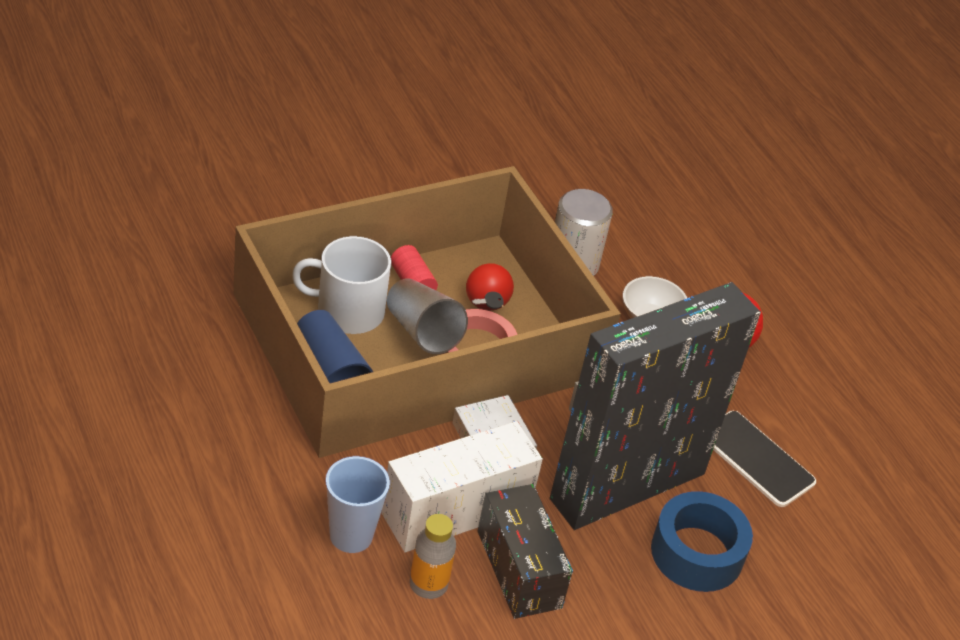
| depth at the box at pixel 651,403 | 6 ft |
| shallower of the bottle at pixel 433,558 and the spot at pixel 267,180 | the bottle at pixel 433,558 |
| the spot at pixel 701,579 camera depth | 6 ft |
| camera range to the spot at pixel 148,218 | 7 ft |
